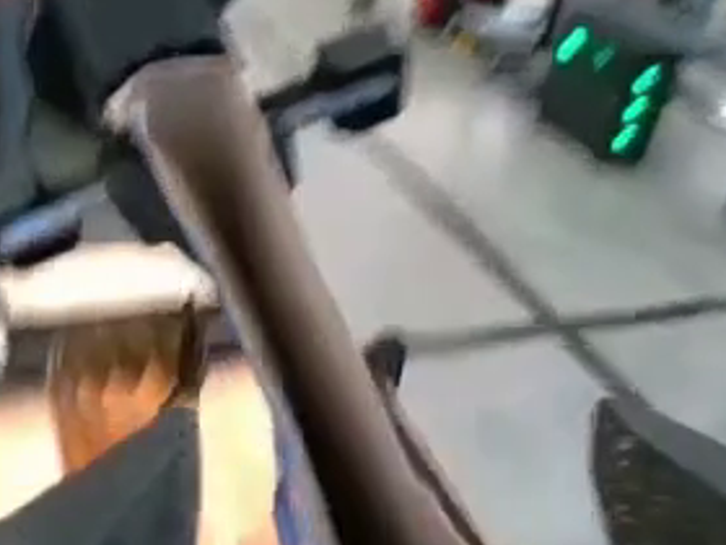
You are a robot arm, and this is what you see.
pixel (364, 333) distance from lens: 2.43 m.
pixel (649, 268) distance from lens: 3.05 m.
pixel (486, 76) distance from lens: 4.63 m.
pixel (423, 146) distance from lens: 3.68 m.
